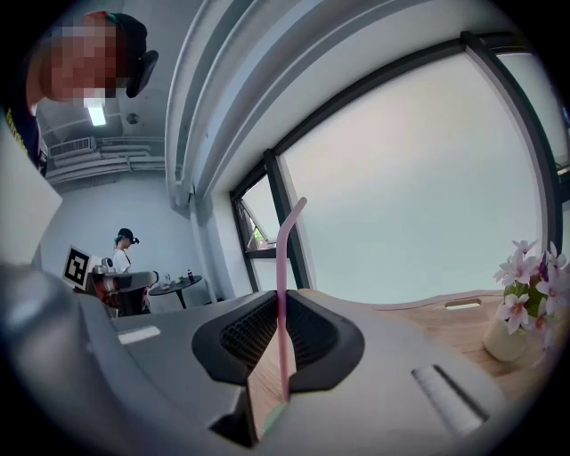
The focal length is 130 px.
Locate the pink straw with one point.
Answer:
(281, 259)

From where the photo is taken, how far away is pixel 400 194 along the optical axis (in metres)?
0.55

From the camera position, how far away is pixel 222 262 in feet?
5.52

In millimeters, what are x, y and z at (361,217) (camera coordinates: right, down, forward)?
(450, -48, 730)

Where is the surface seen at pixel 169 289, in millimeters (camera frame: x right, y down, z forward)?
(-1396, 769, 1259)

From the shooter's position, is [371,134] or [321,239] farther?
[321,239]

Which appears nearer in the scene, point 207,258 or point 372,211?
point 372,211

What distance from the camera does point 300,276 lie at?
1026 millimetres

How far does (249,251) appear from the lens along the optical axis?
1.66m

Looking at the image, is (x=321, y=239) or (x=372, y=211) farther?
(x=321, y=239)

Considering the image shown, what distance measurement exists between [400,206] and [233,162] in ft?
4.19

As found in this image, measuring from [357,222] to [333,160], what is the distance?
1.366 feet

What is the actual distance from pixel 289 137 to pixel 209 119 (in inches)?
23.97

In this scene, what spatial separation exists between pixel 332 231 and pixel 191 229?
2468 millimetres

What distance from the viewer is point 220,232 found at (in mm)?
1593

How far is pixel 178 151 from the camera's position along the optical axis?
6.532 feet

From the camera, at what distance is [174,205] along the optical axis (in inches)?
78.36

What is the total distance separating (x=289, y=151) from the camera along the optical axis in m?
1.04
